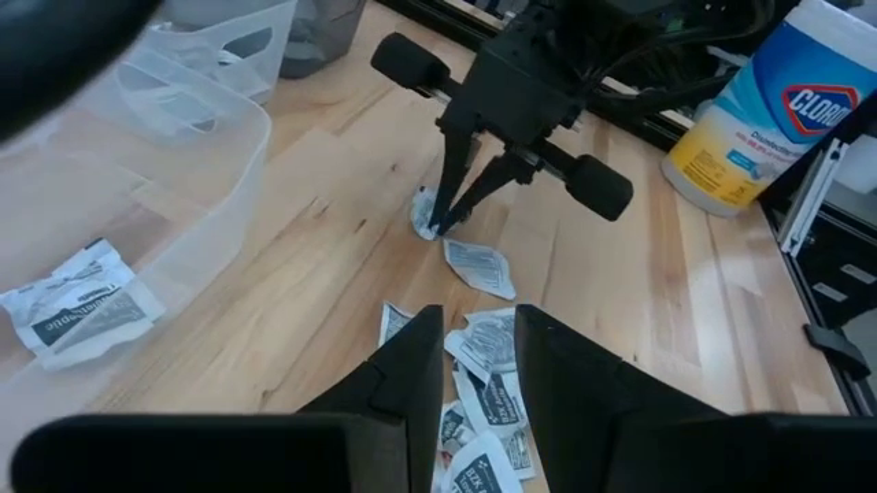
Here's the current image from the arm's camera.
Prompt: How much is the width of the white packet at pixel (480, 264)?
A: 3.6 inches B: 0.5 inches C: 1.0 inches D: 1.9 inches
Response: D

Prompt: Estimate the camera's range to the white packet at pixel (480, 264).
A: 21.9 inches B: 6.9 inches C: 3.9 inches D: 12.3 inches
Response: D

